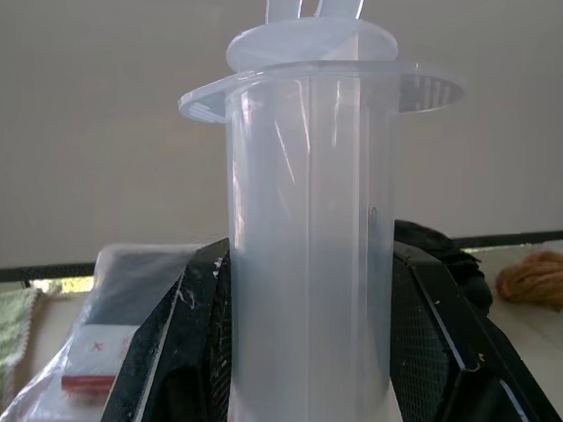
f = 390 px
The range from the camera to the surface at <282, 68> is 74 millimeters.
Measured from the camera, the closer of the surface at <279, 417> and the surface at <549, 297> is the surface at <279, 417>.
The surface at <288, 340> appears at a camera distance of 78 millimeters.
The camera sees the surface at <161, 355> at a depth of 60 millimeters.
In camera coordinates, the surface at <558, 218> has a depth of 854 millimeters.
